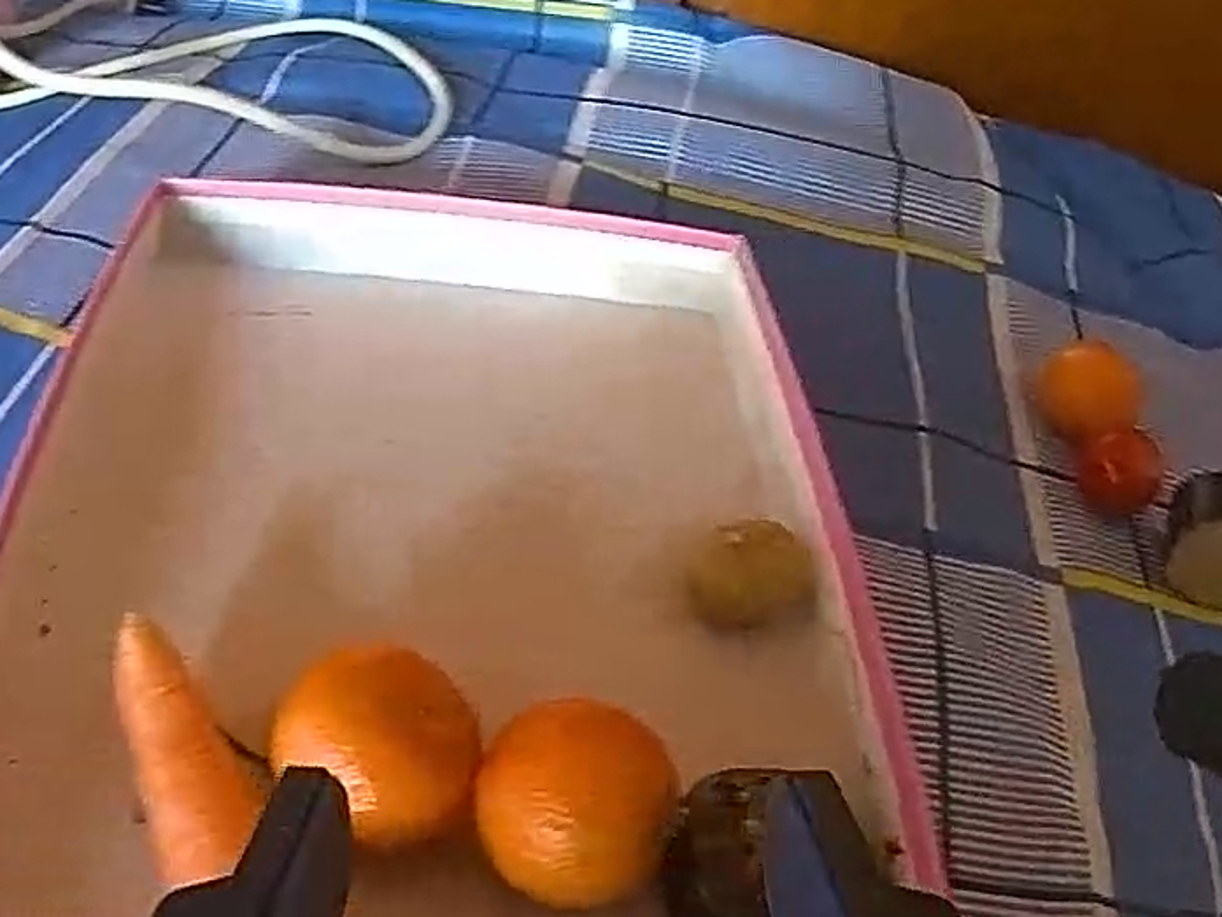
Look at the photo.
Prompt: If a vertical line is drawn on the image halfway between the small yellowish-green fruit seen at (x=751, y=574) and the carrot, is the small yellowish-green fruit seen at (x=751, y=574) to its right or left? Return JSON.
Response: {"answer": "right"}

Prompt: Which way should the carrot slide to get closer to the centre of the photo, right or left? Return JSON.
Response: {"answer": "right"}

